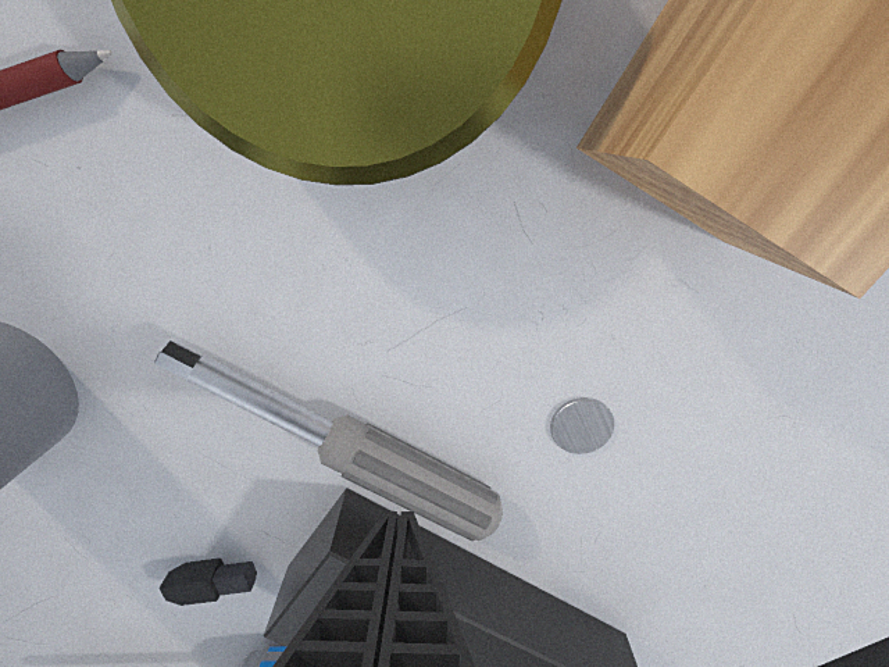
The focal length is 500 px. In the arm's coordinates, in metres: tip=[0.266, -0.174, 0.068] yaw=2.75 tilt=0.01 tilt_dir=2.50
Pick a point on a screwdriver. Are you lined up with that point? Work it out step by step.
Screwdriver: pixel (354, 449)
Going straight down, the gripper lands at: (411, 414)
Gap right in the image: about -0.015 m
Gap up in the image: about -0.003 m
Image right, in the arm's axes = (cos(yaw), sin(yaw)) = (cos(2.75), sin(2.75)) = (-0.924, 0.382)
Image up, in the arm's axes = (-sin(yaw), cos(yaw)) = (-0.382, -0.924)
Move = gap right * image right + gap up * image up = -0.015 * (-0.924, 0.382) + (-0.003) * (-0.382, -0.924) = (0.015, -0.003) m
Goal = tip + move = (0.266, -0.174) + (0.015, -0.003) = (0.281, -0.177) m
Length of the move = sqrt(0.015^2 + (-0.003)^2) = 0.015 m
Lined up (within 0.02 m)? 0.015 < 0.02, so yes
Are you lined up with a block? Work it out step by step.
Block: pixel (474, 588)
Going straight down, the gripper lands at: (411, 414)
Gap right in the image: about 0.021 m
Gap up in the image: about -0.057 m
Image right, in the arm's axes = (cos(yaw), sin(yaw)) = (cos(2.75), sin(2.75)) = (-0.924, 0.382)
Image up, in the arm's axes = (-sin(yaw), cos(yaw)) = (-0.382, -0.924)
Move = gap right * image right + gap up * image up = 0.021 * (-0.924, 0.382) + (-0.057) * (-0.382, -0.924) = (0.002, 0.061) m
Goal = tip + move = (0.266, -0.174) + (0.002, 0.061) = (0.268, -0.113) m
Length of the move = sqrt(0.002^2 + 0.061^2) = 0.061 m
Lined up (within 0.02 m)? 0.061 >= 0.02, so no
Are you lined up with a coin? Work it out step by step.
Coin: pixel (582, 425)
Going straight down, the gripper lands at: (411, 414)
Gap right in the image: about 0.055 m
Gap up in the image: about -0.002 m
Image right, in the arm's axes = (cos(yaw), sin(yaw)) = (cos(2.75), sin(2.75)) = (-0.924, 0.382)
Image up, in the arm's axes = (-sin(yaw), cos(yaw)) = (-0.382, -0.924)
Move = gap right * image right + gap up * image up = 0.055 * (-0.924, 0.382) + (-0.002) * (-0.382, -0.924) = (-0.050, 0.023) m
Goal = tip + move = (0.266, -0.174) + (-0.050, 0.023) = (0.216, -0.151) m
Length of the move = sqrt((-0.050)^2 + 0.023^2) = 0.055 m
Lined up (within 0.02 m)? 0.055 >= 0.02, so no
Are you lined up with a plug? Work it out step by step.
Plug: pixel (207, 581)
Going straight down, the gripper lands at: (411, 414)
Gap right in the image: about -0.070 m
Gap up in the image: about -0.061 m
Image right, in the arm's axes = (cos(yaw), sin(yaw)) = (cos(2.75), sin(2.75)) = (-0.924, 0.382)
Image up, in the arm's axes = (-sin(yaw), cos(yaw)) = (-0.382, -0.924)
Move = gap right * image right + gap up * image up = -0.070 * (-0.924, 0.382) + (-0.061) * (-0.382, -0.924) = (0.088, 0.030) m
Goal = tip + move = (0.266, -0.174) + (0.088, 0.030) = (0.354, -0.144) m
Length of the move = sqrt(0.088^2 + 0.030^2) = 0.093 m
Lined up (within 0.02 m)? 0.093 >= 0.02, so no
